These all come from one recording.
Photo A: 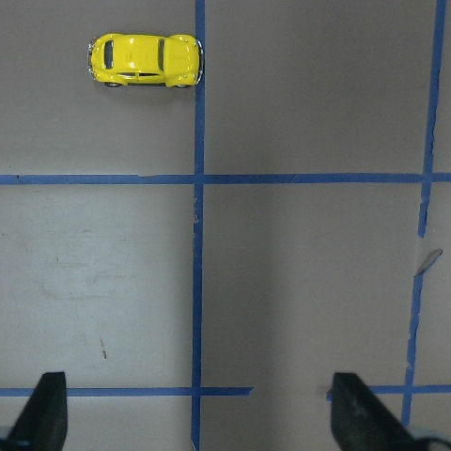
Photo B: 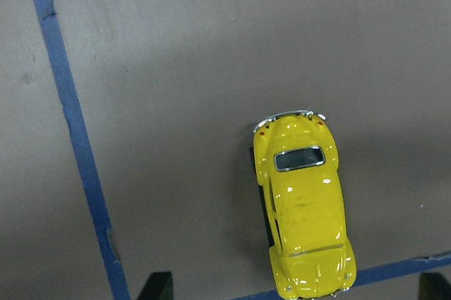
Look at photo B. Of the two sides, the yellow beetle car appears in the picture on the right.
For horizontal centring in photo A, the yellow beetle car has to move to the right.
